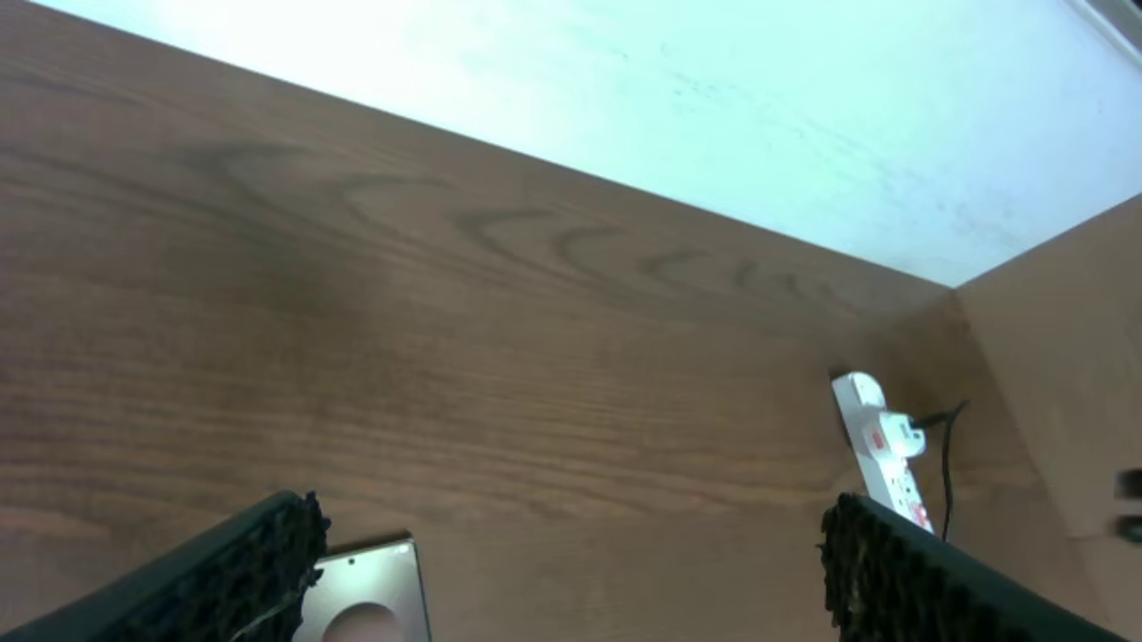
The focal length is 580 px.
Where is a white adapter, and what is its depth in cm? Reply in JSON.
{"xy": [885, 439], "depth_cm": 59.8}
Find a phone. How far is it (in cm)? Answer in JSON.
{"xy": [363, 607], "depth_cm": 32.7}
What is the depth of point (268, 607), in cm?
8.3
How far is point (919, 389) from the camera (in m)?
0.787
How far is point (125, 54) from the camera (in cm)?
41.0
